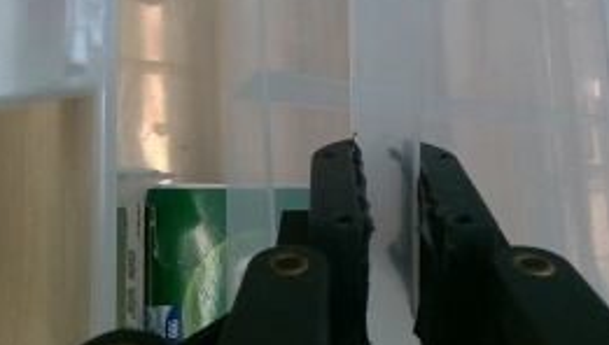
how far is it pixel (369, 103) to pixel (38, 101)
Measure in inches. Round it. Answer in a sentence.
The distance from pixel (369, 103) to pixel (38, 101) is 4 inches.
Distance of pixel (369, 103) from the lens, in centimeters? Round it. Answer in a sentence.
Pixel (369, 103) has a depth from the camera of 11 centimeters.
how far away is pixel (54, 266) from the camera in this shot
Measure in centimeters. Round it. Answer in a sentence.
Pixel (54, 266) lies at roughly 22 centimeters from the camera.
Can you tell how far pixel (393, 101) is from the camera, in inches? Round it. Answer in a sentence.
In this image, the depth of pixel (393, 101) is roughly 4 inches.
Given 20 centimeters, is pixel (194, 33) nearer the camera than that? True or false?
false
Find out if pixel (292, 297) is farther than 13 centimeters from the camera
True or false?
false
